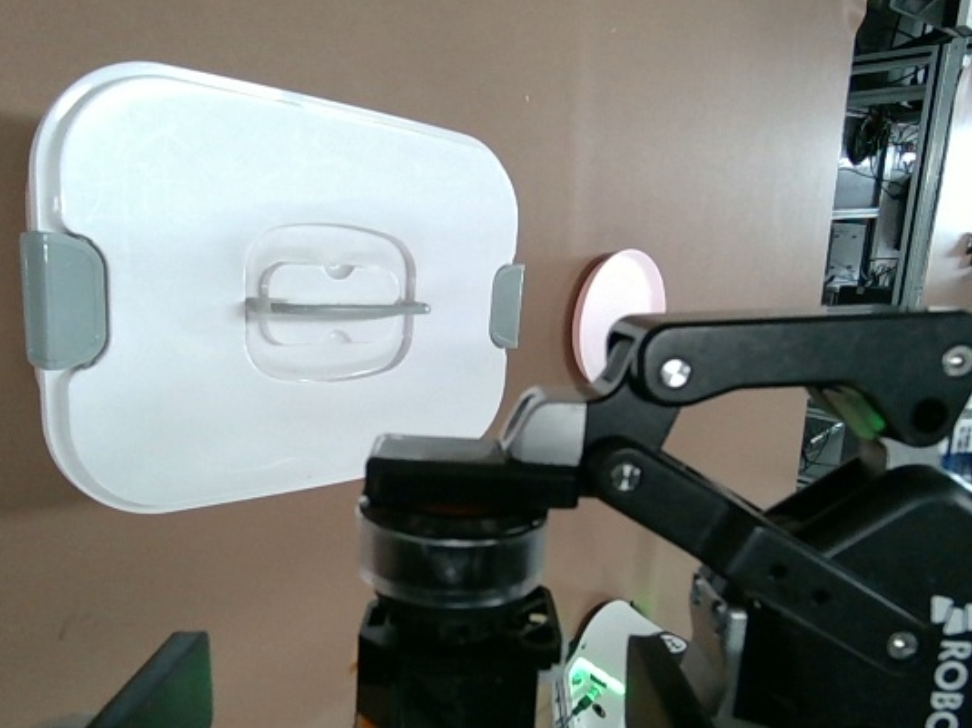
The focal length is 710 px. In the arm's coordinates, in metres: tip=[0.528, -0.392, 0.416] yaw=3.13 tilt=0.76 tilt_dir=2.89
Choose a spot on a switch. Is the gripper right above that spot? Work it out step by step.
Switch: pixel (453, 681)
Where the gripper would land: (417, 673)
Error right in the image ≈ 0.000 m
Error up in the image ≈ 0.004 m
Image right, in the arm's axes = (cos(yaw), sin(yaw)) = (cos(3.13), sin(3.13)) = (-1.000, 0.012)
Image up, in the arm's axes = (-sin(yaw), cos(yaw)) = (-0.012, -1.000)
Move = error right · image right + error up · image up = 0.000 · (-1.000, 0.012) + 0.004 · (-0.012, -1.000) = (0.000, -0.004) m
Goal = tip + move = (0.528, -0.392) + (0.000, -0.004) = (0.528, -0.396) m
Length of the move = √(0.000² + (-0.004)²) = 0.004 m
Lined up (within 0.02 m)? 0.004 < 0.02, so yes
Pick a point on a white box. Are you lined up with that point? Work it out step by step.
White box: pixel (275, 309)
Where the gripper would land: (417, 673)
Error right in the image ≈ 0.099 m (measured in the arm's xy plane; from this camera angle, the point appears left of the landing spot)
Error up in the image ≈ 0.059 m
Image right, in the arm's axes = (cos(yaw), sin(yaw)) = (cos(3.13), sin(3.13)) = (-1.000, 0.012)
Image up, in the arm's axes = (-sin(yaw), cos(yaw)) = (-0.012, -1.000)
Move = error right · image right + error up · image up = 0.099 · (-1.000, 0.012) + 0.059 · (-0.012, -1.000) = (-0.100, -0.058) m
Goal = tip + move = (0.528, -0.392) + (-0.100, -0.058) = (0.428, -0.450) m
Length of the move = √((-0.100)² + (-0.058)²) = 0.116 m
Lined up (within 0.02 m)? 0.116 ≥ 0.02, so no
